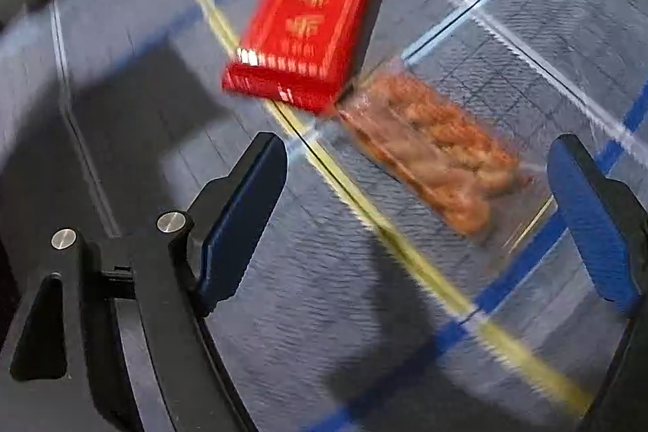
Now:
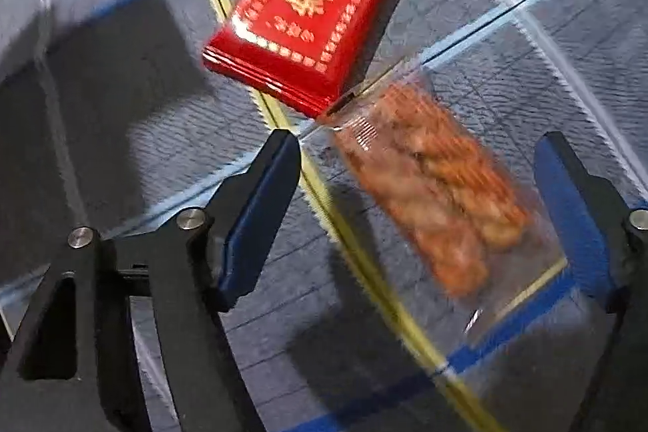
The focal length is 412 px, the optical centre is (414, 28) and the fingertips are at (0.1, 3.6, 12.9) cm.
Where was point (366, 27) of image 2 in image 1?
[354, 37]
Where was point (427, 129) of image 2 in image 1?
[417, 102]
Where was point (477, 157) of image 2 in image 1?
[461, 117]
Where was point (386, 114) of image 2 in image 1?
[381, 94]
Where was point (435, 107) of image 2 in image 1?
[420, 84]
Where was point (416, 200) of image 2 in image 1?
[418, 158]
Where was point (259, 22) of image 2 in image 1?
[265, 48]
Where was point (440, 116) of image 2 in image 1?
[425, 90]
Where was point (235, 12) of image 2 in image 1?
[243, 44]
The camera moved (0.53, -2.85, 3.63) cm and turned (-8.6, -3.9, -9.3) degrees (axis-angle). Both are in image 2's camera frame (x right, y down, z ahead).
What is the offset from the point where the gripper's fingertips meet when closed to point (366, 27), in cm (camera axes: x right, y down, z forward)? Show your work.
Match in image 1: (354, 37)
Lens distortion: small
With the camera's turn undone = (354, 37) rotated by (8.6, 3.9, 9.3) degrees = (386, -32)
Disparity in y = -32 - 27 = -59 px
Pixels from centre = -32 - 28 = -60 px
Depth = (focal length · move down - pixels from centre · move ahead) / disparity = (412 · (-2.85) - (-60) · 3.63) / (-59) = (-1174.2 - (-217.8)) / (-59) = -956.4 / (-59) = 16.2 cm
Right of the camera = (x - centre x) · depth / focal length = (366 - 414) · 16.2 / 412 = -1.9 cm
Down from the camera = (y - centre y) · depth / focal length = (27 - 28) · 16.2 / 412 = 0.0 cm
From the fingertips = (right, down, depth) - fingertips = (-1.9, 0.0, 16.2) - (0.1, 3.6, 12.9) = (-2.0, -3.6, 3.3) cm
Between the fingers? no
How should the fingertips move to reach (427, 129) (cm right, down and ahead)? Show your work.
Match in image 1: (417, 102)
Lens distortion: small
With the camera's turn undone = (417, 102) rotated by (8.6, 3.9, 9.3) degrees = (438, 41)
Disparity in y = 41 - 129 = -88 px
Pixels from centre = 41 - 28 = 13 px
Depth = (focal length · move down - pixels from centre · move ahead) / disparity = (412 · (-2.85) - 13 · 3.63) / (-88) = (-1174.2 - 47.19) / (-88) = -1221.39 / (-88) = 13.9 cm
Right of the camera = (x - centre x) · depth / focal length = (427 - 414) · 13.9 / 412 = 0.4 cm
Down from the camera = (y - centre y) · depth / focal length = (129 - 28) · 13.9 / 412 = 3.4 cm
From the fingertips = (right, down, depth) - fingertips = (0.4, 3.4, 13.9) - (0.1, 3.6, 12.9) = (0.3, -0.2, 1.0) cm
Between the fingers? maybe
